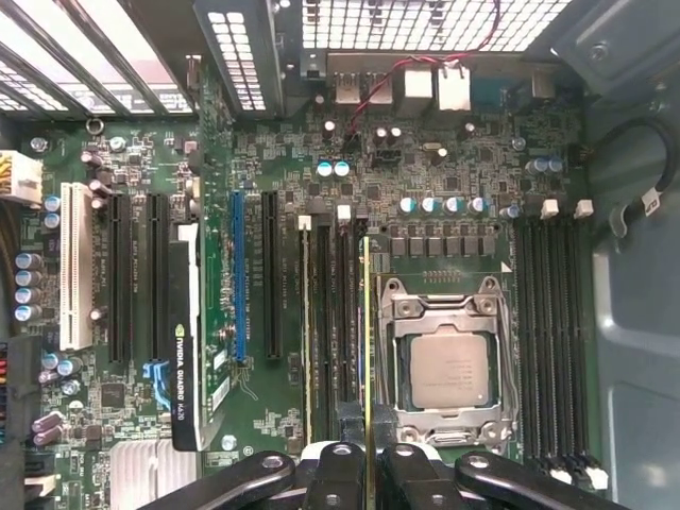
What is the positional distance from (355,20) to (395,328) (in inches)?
5.99

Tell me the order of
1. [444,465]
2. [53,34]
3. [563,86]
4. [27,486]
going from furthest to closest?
[563,86] > [27,486] > [53,34] > [444,465]

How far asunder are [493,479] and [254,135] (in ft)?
0.667

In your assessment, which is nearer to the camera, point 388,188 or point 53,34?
point 53,34

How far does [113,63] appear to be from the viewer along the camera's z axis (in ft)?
0.575

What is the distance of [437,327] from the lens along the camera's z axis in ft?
0.762

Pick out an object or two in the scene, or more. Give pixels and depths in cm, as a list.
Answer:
- CPU socket (452, 367): 23.1 cm
- graphics card (186, 340): 16.2 cm

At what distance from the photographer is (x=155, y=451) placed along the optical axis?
217 millimetres

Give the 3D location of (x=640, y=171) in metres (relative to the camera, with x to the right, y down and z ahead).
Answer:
(0.154, -0.046, 0.212)

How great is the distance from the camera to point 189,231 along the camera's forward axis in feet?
0.548

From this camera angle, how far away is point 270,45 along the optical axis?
164 mm

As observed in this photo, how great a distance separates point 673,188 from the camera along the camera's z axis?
195mm

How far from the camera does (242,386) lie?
230 millimetres

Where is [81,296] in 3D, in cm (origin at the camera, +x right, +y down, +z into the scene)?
(-13.1, 1.8, 21.3)

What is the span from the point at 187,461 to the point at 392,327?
12.8cm

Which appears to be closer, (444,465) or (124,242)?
(444,465)

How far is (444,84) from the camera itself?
215 millimetres

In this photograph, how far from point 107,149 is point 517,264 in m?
0.241
